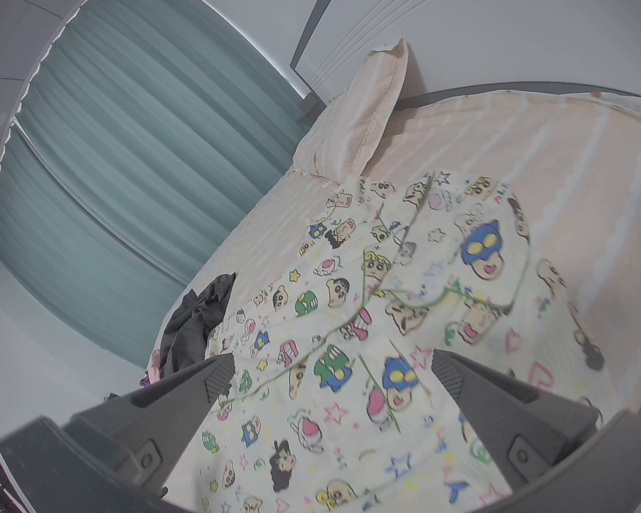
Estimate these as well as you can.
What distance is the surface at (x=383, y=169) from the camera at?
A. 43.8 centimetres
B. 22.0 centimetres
A. 43.8 centimetres
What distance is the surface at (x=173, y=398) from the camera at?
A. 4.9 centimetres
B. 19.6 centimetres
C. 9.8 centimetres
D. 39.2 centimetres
A. 4.9 centimetres
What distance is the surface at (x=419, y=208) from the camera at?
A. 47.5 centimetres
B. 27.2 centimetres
B. 27.2 centimetres
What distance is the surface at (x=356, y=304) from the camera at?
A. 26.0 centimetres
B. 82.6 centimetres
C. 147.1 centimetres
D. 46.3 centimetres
A. 26.0 centimetres
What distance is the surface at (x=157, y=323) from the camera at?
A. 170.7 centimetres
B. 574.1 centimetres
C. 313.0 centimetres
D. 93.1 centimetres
A. 170.7 centimetres
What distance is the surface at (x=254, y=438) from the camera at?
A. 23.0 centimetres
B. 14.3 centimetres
A. 23.0 centimetres
